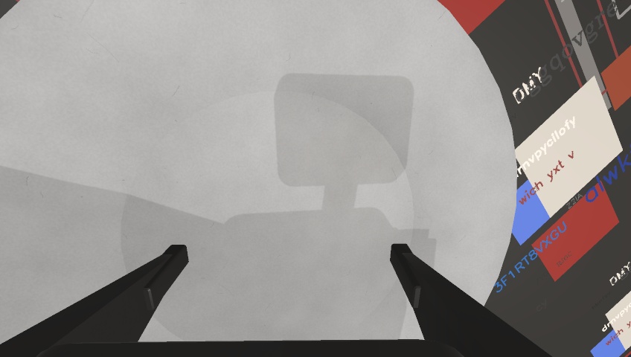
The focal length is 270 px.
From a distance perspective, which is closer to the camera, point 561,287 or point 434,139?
point 434,139

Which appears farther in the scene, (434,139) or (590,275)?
(590,275)

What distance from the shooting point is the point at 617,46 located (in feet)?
0.495

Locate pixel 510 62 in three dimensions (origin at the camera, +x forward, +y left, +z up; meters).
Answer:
(0.139, -0.100, 0.059)

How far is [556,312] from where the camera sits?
0.644ft

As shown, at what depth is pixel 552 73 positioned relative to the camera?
0.479ft

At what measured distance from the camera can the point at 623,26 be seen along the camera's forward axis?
0.149 m

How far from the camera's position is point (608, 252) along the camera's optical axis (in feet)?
0.633

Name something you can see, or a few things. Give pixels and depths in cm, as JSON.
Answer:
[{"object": "plate", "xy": [248, 161], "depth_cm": 11.8}]

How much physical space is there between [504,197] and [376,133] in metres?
0.076

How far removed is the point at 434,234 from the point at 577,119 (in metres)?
0.111

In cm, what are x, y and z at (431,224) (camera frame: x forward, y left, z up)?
(14.4, -6.2, -2.4)

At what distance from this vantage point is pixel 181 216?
0.117 metres

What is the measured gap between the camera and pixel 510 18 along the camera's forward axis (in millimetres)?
133

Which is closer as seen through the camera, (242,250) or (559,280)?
(242,250)

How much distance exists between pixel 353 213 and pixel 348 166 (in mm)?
24

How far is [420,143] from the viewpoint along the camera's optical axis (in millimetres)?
130

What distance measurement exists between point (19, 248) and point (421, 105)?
169mm
